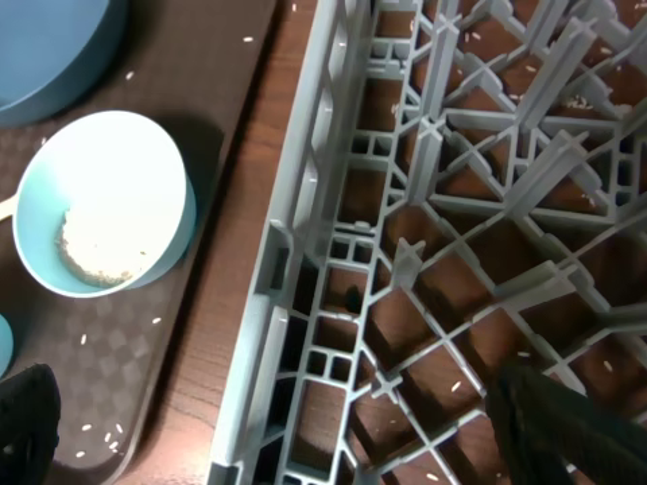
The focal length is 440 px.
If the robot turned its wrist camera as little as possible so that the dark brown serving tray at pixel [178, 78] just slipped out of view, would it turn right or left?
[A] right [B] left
[A] right
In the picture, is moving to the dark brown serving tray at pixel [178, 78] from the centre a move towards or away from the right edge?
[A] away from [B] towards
[A] away from
